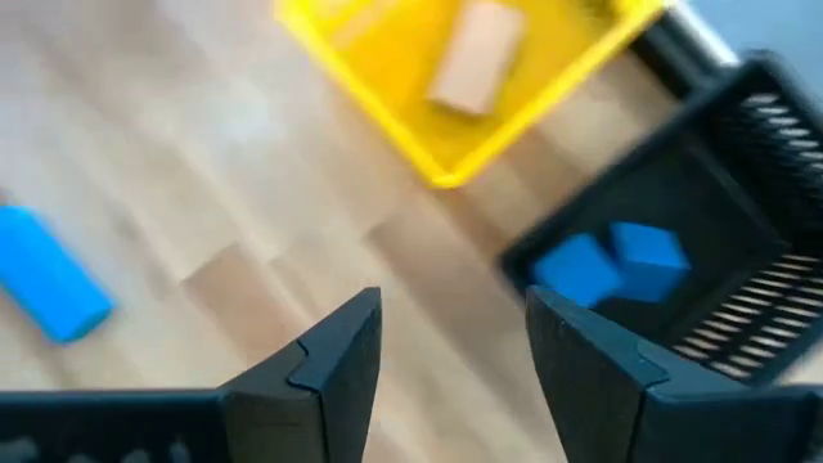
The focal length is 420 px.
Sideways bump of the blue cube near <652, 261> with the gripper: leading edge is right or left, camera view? right
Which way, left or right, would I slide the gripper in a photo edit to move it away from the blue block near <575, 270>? left
